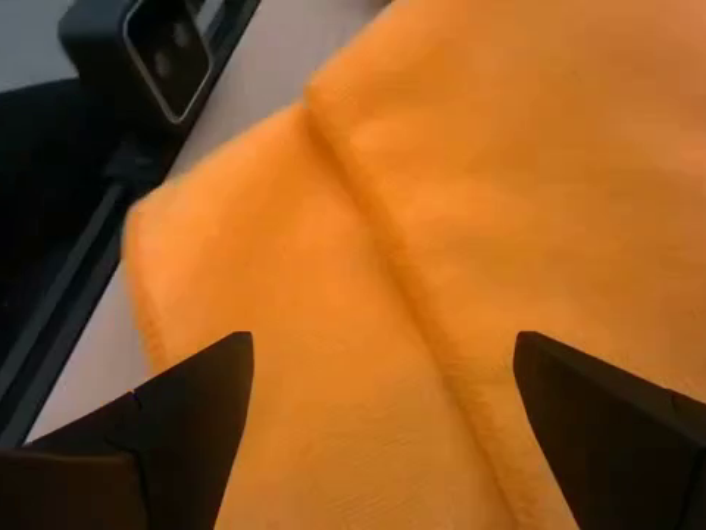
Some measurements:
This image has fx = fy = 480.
As seen in the photo, which lies farther from the camera: point (349, 75) or point (30, 65)?
A: point (349, 75)
B: point (30, 65)
B

Is the gap between the camera and point (24, 212) smaller than 30 centimetres?
A: Yes
B: No
A

If I'm looking through this camera, how far away is point (508, 314)?
A: 13.2 centimetres
B: 24.7 centimetres
A

